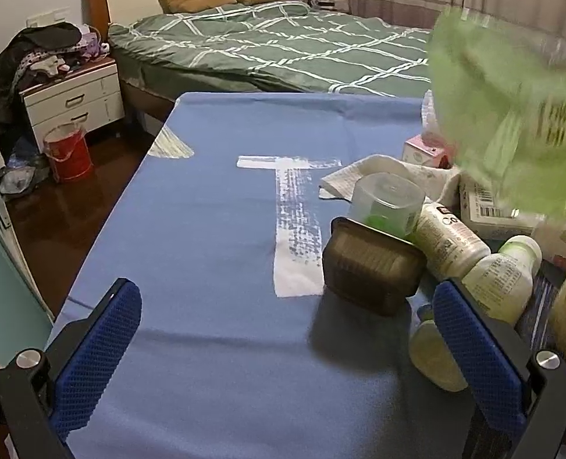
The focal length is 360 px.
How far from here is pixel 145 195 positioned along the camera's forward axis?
34.9 centimetres

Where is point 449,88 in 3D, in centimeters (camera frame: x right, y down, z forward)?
(7.2, -5.8, 13.1)

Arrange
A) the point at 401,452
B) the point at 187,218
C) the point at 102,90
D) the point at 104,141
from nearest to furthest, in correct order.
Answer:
the point at 401,452 → the point at 187,218 → the point at 102,90 → the point at 104,141

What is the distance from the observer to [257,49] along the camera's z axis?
1457 mm

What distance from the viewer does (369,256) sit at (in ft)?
0.716

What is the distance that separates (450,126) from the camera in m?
0.137

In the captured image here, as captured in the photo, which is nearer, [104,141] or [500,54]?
[500,54]

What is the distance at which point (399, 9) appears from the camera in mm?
2771

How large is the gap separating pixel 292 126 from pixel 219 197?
17.4 centimetres

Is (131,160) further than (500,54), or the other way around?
(131,160)

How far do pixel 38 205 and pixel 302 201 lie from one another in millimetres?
1745

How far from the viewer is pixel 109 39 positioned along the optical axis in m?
1.788

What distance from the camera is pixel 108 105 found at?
1.805 meters

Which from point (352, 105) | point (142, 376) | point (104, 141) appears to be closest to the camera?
point (142, 376)

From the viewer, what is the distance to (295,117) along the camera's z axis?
1.588ft

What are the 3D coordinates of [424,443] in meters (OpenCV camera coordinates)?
(0.084, 0.133, 0.177)

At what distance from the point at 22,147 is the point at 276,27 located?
164.3 cm

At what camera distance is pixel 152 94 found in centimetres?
163.6

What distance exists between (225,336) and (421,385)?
136 millimetres

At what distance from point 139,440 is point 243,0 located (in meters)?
2.646

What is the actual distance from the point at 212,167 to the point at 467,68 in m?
0.316

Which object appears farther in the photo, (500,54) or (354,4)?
(354,4)

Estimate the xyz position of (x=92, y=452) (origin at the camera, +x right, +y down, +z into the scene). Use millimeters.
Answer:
(-114, 141, 165)
